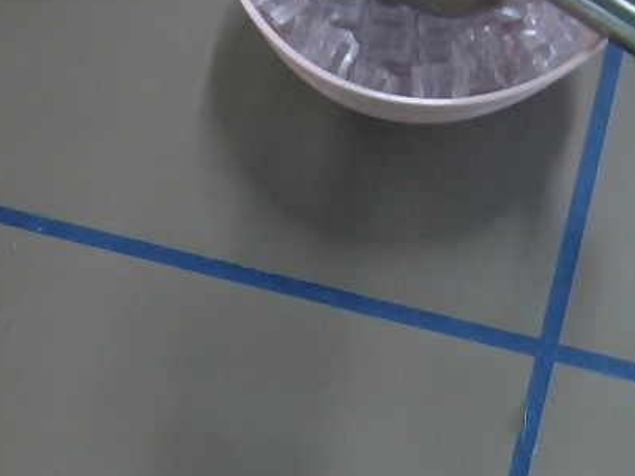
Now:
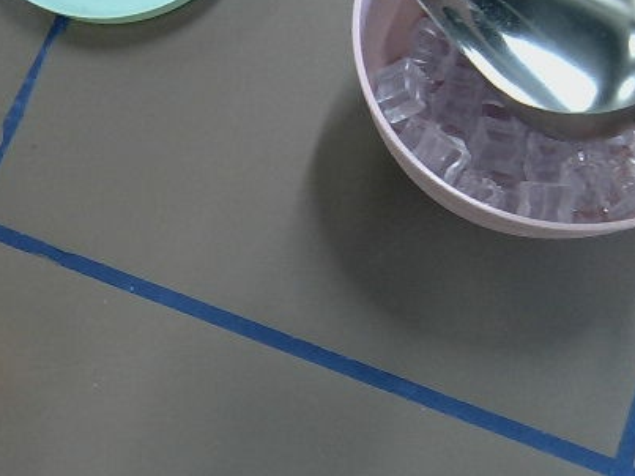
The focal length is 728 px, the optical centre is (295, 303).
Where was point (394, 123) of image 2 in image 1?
[282, 24]
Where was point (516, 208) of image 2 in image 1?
[410, 93]
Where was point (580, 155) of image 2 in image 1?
[470, 32]
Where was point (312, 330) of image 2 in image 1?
[228, 249]
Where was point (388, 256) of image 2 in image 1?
[297, 165]
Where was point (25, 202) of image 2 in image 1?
out of view
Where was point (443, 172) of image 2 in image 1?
[336, 68]
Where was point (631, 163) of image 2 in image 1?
[524, 35]
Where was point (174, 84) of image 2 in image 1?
[58, 14]
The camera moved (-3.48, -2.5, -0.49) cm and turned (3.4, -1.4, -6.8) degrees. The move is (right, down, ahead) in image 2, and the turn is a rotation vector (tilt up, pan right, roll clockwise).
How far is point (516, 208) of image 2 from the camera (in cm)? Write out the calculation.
Same point in image 1: (410, 93)
Lens distortion: small
With the camera's turn undone = (410, 93) rotated by (-3.4, 1.4, 6.8) degrees = (448, 154)
Disparity in x = 448 − 516 = -68 px
Pixels from centre = 448 − 295 = 153 px
Depth = (focal length × move right − pixels from centre × move ahead) / disparity = (728 × (-3.48) − 153 × (-0.49)) / (-68) = (-2533.44 − (-74.97)) / (-68) = -2458.47 / (-68) = 36.2 cm
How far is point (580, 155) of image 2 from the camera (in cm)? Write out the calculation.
Same point in image 1: (470, 32)
Lens distortion: small
With the camera's turn undone = (470, 32) rotated by (-3.4, 1.4, 6.8) degrees = (513, 102)
Disparity in x = 513 − 580 = -67 px
Pixels from centre = 513 − 295 = 218 px
Depth = (focal length × move right − pixels from centre × move ahead) / disparity = (728 × (-3.48) − 218 × (-0.49)) / (-67) = (-2533.44 − (-106.82)) / (-67) = -2426.62 / (-67) = 36.2 cm
